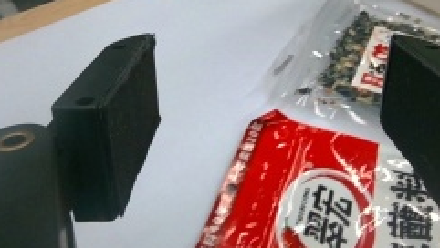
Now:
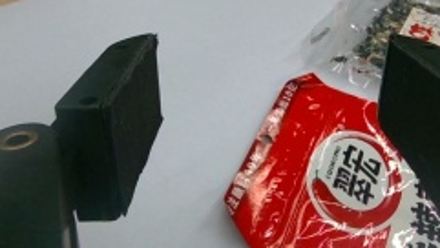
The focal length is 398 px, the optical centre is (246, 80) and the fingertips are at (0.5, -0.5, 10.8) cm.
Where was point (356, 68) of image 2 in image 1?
[321, 99]
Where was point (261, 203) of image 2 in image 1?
out of view
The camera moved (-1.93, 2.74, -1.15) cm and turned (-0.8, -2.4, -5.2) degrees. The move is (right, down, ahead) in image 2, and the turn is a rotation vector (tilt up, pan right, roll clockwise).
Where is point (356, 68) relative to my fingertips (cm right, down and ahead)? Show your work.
In image 1: (321, 99)
Lens distortion: small
With the camera's turn undone = (321, 99) rotated by (0.8, 2.4, 5.2) degrees = (337, 101)
Shift in y = 101 − 68 = 33 px
Pixels from centre = 101 − 80 = 21 px
Depth = (focal length × move down − pixels from centre × move ahead) / shift = (398 × 2.74 − 21 × (-1.15)) / 33 = (1090.52 − (-24.15)) / 33 = 1114.67 / 33 = 33.8 cm
Right of the camera = (x − centre x) × depth / focal length = (356 − 246) × 33.8 / 398 = 9.3 cm
Down from the camera = (y − centre y) × depth / focal length = (68 − 80) × 33.8 / 398 = -1.0 cm
From the fingertips = (right, down, depth) − fingertips = (9.3, -1.0, 33.8) − (0.5, -0.5, 10.8) = (8.8, -0.5, 23.0) cm
Is that point where the fingertips would close? no
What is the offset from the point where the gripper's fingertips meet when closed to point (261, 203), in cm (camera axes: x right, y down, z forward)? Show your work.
In image 1: out of view, so can't triangulate
Estimated depth ≈ 25.1 cm
Right of the camera = (x − centre x) × depth / focal length = (261 − 246) × 25.1 / 398 = 0.9 cm
Down from the camera = (y − centre y) × depth / focal length = (203 − 80) × 25.1 / 398 = 7.8 cm
From the fingertips = (right, down, depth) − fingertips = (0.9, 7.8, 25.1) − (0.5, -0.5, 10.8) = (0.4, 8.3, 14.3) cm
Is that point where the fingertips would close? no
